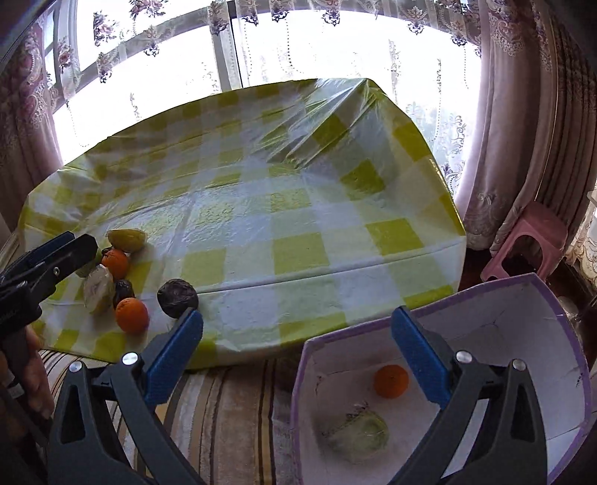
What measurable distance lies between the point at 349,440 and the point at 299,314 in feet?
0.44

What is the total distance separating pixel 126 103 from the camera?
1.585 ft

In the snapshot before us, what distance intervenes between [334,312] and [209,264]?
0.15m

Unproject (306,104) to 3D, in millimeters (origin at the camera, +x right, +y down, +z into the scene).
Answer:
(20, -326, 458)

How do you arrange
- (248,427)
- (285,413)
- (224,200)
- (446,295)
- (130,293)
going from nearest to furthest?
1. (248,427)
2. (285,413)
3. (446,295)
4. (130,293)
5. (224,200)

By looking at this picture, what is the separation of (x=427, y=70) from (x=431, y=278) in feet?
2.64

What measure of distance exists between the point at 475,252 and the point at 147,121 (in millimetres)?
1611

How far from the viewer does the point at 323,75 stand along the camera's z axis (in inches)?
22.33

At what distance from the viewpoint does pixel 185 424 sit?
12.0 cm

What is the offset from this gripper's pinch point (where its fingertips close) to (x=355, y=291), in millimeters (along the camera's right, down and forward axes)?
(52, 6, 76)

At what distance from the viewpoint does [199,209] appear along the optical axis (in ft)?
1.14

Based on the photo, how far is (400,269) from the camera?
0.22 metres

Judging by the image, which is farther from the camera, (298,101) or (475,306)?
(298,101)

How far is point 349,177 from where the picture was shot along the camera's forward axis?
1.113 ft

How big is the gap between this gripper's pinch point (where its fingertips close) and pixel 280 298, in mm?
84

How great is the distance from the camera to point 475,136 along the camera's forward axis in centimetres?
67.0

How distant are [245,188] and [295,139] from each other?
0.479ft

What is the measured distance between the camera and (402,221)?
27.0cm

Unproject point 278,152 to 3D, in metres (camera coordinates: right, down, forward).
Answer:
(-0.038, -0.188, 0.439)

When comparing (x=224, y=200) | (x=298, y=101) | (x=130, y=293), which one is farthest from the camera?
(x=298, y=101)

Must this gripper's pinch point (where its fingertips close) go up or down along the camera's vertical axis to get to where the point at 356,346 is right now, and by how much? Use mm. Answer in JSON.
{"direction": "down", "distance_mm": 56}

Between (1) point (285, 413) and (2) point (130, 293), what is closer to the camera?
(1) point (285, 413)

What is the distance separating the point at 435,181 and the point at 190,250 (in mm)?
328

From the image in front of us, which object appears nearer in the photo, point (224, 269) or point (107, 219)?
point (224, 269)

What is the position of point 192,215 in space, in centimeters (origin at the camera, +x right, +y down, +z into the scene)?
(-16.8, -4.8, 33.7)

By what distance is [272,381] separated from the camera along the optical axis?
0.616 feet

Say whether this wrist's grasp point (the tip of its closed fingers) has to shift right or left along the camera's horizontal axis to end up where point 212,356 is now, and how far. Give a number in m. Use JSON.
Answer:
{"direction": "left", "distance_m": 0.075}
